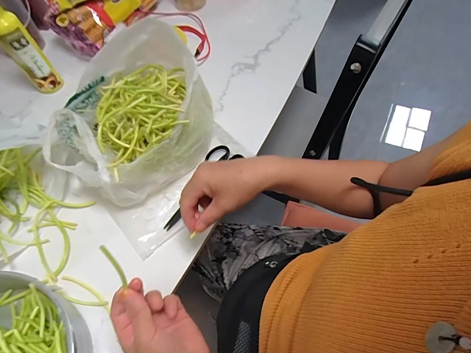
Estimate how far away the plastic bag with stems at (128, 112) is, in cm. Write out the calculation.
Edges: (187, 45), (90, 188)
Actual size ≈ 28.4 cm
Apparent size = √((187 - 90)² + (188 - 45)²) = 173 px
Focal length ≈ 290 px
Distance = focal length × actual size / apparent size = 290 × 28.4 / 173 = 47.6 cm
